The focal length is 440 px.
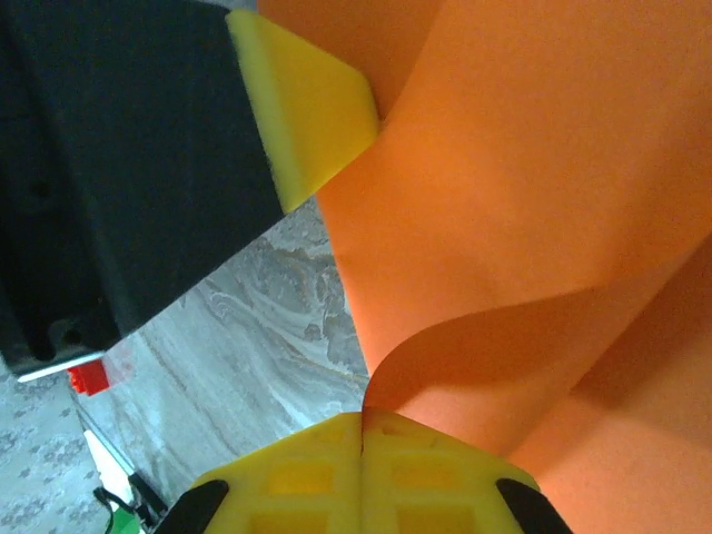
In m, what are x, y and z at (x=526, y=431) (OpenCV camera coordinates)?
(0.041, 0.039, 0.103)

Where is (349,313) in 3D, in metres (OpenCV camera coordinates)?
(-0.002, 0.014, 0.135)

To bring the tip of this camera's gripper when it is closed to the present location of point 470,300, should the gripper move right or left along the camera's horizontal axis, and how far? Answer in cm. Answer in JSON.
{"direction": "right", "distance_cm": 2.6}

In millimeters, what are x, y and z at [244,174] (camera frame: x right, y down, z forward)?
(-19, -16, 75)

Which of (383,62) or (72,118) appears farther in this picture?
(383,62)

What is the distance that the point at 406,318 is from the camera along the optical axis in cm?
11.8

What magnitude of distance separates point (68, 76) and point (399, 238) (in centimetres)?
7.5

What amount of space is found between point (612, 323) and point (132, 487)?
52.5 cm

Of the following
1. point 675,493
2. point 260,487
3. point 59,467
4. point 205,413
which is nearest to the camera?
point 260,487

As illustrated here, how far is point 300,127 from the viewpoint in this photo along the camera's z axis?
0.260 ft

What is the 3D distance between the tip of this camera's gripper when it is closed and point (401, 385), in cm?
3.4

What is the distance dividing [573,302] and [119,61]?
0.09 meters

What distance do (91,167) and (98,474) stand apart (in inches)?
29.23

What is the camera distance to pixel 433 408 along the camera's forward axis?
0.394ft

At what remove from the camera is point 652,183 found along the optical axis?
0.07m

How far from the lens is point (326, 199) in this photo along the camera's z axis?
12.5 centimetres

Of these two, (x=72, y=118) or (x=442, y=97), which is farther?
(x=442, y=97)

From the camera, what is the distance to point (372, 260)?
0.394 ft

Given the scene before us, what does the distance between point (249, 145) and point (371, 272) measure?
57mm

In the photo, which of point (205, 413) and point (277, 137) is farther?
point (205, 413)

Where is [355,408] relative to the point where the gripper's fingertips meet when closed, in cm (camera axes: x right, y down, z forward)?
(-0.2, 1.3, 5.7)

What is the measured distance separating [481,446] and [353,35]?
0.11 metres

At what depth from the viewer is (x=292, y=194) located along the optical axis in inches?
3.07

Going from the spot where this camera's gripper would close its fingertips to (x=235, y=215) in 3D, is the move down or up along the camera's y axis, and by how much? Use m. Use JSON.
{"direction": "up", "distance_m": 0.044}

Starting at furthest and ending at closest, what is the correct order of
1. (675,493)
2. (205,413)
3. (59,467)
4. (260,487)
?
(59,467), (205,413), (675,493), (260,487)

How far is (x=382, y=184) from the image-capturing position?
4.31 inches

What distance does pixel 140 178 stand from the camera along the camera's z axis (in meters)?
0.07
